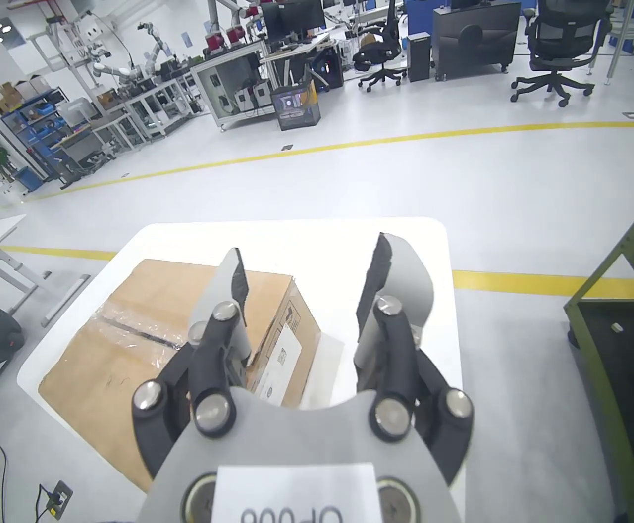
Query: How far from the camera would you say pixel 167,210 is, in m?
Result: roughly 2.269 metres
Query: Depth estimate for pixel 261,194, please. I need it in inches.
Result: roughly 79.0 inches
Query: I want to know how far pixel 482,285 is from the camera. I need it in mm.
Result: roughly 1002 millimetres
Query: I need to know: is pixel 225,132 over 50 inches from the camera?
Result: yes
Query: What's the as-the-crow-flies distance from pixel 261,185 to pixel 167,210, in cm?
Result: roughly 97.4 centimetres
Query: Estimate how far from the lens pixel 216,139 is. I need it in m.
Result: roughly 3.308 metres
